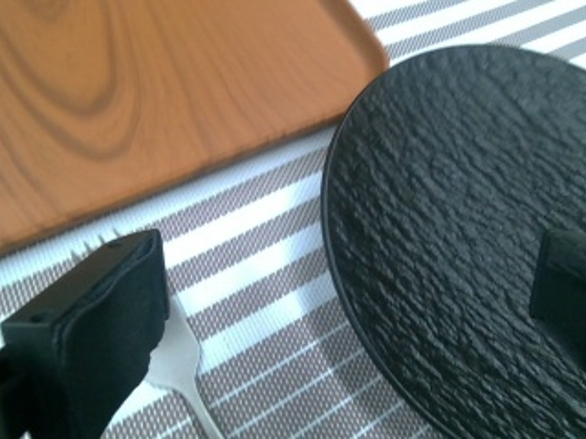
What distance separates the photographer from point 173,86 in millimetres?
204

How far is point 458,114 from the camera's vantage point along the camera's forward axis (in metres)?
0.20

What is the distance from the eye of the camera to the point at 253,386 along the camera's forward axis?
156mm

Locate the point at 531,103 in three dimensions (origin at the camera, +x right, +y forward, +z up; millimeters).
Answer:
(133, 213, 65)

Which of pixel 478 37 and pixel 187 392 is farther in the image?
pixel 478 37

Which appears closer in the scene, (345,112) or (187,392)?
(187,392)

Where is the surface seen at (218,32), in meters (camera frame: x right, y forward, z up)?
(-0.041, 0.222, 0.104)

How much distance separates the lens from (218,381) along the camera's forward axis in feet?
0.51

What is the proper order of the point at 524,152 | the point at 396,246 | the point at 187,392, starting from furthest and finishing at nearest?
the point at 524,152, the point at 396,246, the point at 187,392

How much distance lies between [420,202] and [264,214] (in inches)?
2.89

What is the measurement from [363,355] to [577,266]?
104 millimetres

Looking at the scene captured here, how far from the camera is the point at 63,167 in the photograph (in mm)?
181

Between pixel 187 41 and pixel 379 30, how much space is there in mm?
114

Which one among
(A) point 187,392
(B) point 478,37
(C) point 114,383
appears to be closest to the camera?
(C) point 114,383

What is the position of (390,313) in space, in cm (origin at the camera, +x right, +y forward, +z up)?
(3.9, 15.6, -3.7)

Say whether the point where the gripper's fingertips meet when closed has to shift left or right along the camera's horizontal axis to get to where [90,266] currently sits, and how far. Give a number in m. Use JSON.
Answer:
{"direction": "left", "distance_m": 0.053}

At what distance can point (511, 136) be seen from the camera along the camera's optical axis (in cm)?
20.8

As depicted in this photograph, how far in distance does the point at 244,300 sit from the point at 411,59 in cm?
14.6

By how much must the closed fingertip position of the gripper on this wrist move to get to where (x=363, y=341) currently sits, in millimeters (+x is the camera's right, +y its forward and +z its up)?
(12, 34, -37)

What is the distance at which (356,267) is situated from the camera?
159 millimetres

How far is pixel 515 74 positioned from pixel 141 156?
202mm

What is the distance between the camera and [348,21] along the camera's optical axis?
0.23 meters

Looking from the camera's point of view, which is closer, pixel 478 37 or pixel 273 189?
pixel 273 189

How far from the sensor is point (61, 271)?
165mm

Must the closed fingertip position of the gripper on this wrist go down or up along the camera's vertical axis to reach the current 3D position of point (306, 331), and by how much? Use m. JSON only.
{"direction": "down", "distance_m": 0.039}

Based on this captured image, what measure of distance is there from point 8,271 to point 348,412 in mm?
147

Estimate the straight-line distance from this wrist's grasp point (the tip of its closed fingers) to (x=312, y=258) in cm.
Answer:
6.9
